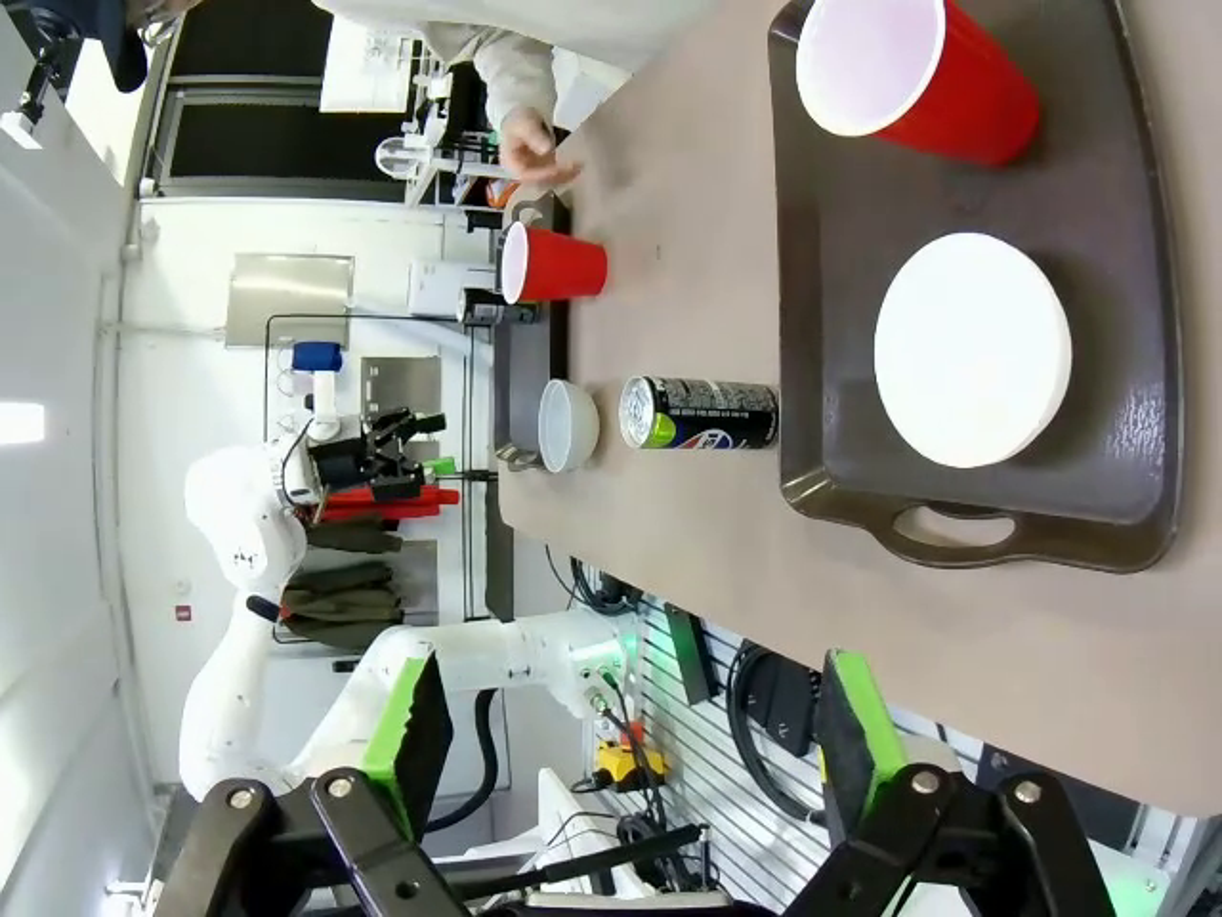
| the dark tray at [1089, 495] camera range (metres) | 0.287 |
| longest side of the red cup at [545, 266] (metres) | 0.126 |
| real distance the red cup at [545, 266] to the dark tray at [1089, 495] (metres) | 0.614 |
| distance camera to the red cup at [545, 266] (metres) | 0.759 |
